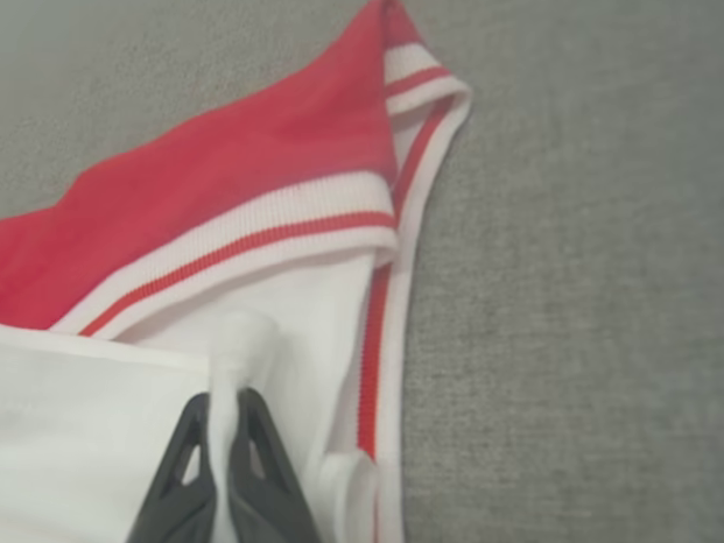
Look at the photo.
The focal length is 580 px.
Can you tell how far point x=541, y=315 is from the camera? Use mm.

Roughly 109 millimetres.

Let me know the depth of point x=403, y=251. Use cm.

Its depth is about 12.4 centimetres.

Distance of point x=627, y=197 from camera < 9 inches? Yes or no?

yes

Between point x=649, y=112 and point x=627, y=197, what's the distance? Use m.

Around 0.020 metres.

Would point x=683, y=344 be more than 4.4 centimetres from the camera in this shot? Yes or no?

yes

